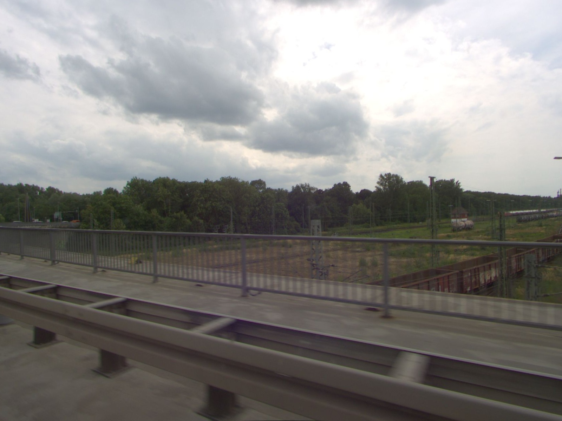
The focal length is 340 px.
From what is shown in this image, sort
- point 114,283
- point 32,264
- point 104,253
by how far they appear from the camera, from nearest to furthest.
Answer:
point 114,283 → point 104,253 → point 32,264

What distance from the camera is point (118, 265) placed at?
9.15 metres

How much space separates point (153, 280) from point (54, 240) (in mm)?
4669

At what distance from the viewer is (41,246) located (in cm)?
1035

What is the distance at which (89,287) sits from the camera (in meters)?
6.51

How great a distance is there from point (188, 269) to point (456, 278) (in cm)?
3329

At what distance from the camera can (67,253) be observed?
30.7 feet

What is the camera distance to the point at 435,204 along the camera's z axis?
5322 centimetres

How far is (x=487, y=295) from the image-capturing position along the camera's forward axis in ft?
123

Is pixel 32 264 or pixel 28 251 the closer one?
pixel 32 264

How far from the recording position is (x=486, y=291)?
40648 mm

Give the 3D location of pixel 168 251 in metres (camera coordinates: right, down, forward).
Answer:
(-2.25, 0.78, 6.88)

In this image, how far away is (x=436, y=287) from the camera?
3202cm

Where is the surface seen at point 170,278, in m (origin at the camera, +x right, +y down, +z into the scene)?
(-2.30, 1.37, 7.16)

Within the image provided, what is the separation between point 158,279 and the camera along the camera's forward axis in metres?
7.00

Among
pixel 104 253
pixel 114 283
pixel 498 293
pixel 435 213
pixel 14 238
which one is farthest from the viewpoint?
pixel 435 213

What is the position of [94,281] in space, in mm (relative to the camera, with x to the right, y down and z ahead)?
(-3822, 1406, 7075)

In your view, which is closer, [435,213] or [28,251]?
[28,251]

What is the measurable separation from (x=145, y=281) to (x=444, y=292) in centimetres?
3234

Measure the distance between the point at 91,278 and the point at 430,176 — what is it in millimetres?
53021

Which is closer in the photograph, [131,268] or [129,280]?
[129,280]

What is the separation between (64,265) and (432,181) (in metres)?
53.3

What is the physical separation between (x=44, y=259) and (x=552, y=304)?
4174cm
